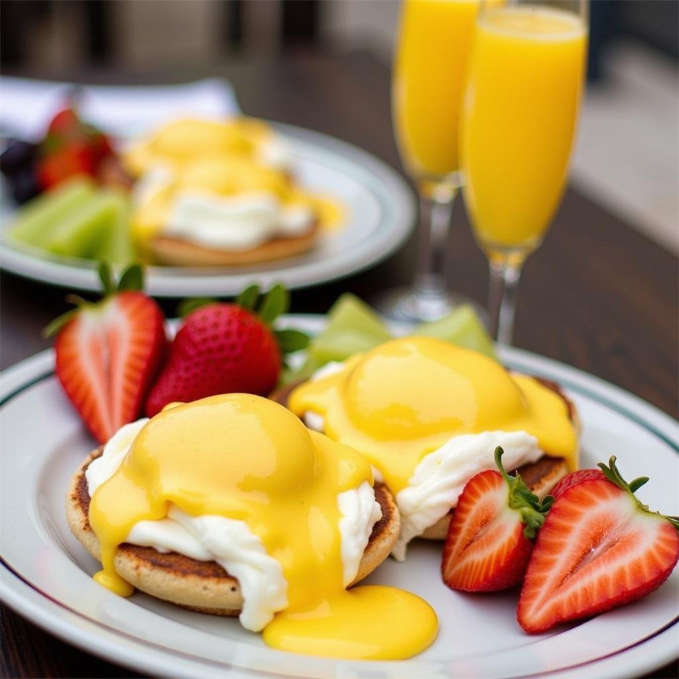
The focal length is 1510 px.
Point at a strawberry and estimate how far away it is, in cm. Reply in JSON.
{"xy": [109, 351], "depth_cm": 48.0}
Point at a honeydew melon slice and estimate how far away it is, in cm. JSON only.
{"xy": [50, 211], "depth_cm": 62.3}
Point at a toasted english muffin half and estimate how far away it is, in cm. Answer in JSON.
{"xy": [196, 573], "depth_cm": 38.8}
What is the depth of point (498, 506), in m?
0.40
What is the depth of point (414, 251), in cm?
66.9
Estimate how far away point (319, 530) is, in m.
0.39
